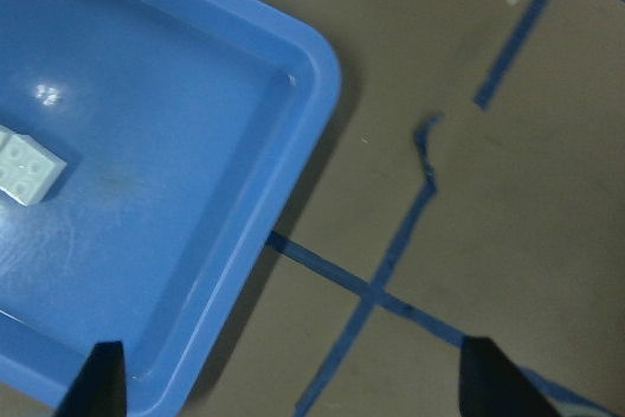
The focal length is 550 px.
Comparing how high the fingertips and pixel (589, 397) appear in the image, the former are higher.
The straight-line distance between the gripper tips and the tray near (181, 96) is 224 mm.
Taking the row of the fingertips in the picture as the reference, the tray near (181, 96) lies above it.
